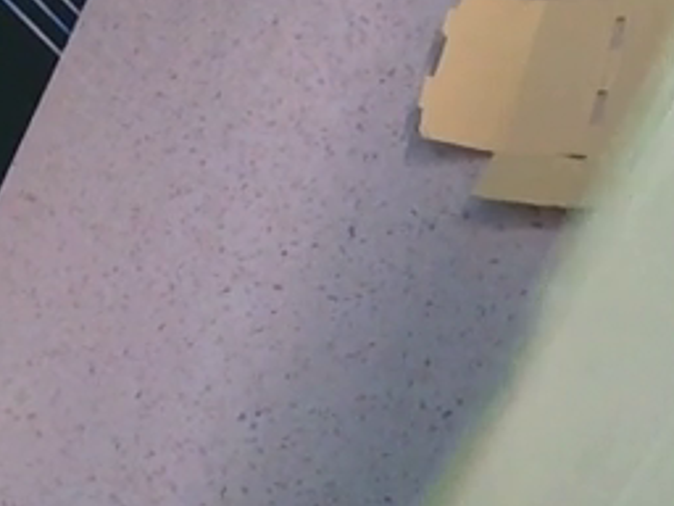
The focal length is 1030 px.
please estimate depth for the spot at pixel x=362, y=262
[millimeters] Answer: approximately 510 mm
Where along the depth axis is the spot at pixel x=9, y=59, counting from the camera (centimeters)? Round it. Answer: approximately 70 cm
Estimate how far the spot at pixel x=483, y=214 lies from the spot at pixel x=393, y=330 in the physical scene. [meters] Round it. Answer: approximately 0.07 m
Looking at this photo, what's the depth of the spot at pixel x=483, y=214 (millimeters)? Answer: approximately 492 mm
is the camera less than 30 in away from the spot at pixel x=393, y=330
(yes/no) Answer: yes
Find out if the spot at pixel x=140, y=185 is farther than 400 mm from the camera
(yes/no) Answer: yes
